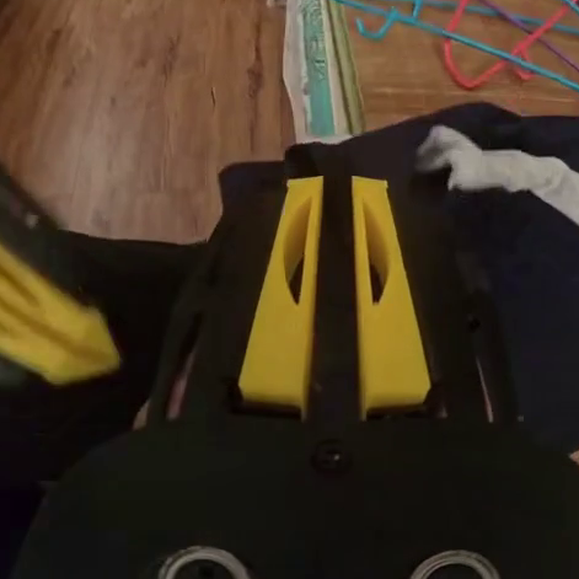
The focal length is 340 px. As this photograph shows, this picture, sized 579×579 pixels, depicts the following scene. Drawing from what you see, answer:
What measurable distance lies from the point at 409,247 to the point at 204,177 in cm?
81.3

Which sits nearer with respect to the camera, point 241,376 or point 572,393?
point 241,376

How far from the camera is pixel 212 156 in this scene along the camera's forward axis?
0.821 m

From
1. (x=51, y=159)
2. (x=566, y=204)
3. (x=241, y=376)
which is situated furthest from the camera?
(x=51, y=159)

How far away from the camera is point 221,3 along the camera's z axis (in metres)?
0.864

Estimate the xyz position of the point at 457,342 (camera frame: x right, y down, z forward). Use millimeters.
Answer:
(35, 13, 69)

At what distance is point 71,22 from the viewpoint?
2.864ft

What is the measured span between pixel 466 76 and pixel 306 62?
0.526ft

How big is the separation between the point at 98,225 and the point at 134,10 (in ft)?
2.561

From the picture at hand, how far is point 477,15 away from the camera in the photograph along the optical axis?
0.257 m

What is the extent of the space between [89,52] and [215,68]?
0.484 m

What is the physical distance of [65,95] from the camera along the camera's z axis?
84.8cm

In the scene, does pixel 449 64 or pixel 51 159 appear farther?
pixel 51 159

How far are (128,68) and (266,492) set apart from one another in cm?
115.9

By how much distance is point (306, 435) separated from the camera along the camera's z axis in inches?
2.23

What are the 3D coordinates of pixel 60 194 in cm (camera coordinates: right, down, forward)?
(-64.1, -21.7, 82.5)

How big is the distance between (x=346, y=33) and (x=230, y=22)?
87.5cm

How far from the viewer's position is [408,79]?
250 mm

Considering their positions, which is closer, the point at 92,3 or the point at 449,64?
the point at 449,64

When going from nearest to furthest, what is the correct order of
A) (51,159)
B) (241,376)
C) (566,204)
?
(241,376) < (566,204) < (51,159)

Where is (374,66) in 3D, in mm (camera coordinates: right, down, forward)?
(73, -193, 252)

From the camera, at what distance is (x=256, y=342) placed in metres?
0.075

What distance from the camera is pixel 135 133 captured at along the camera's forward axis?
32.67 inches
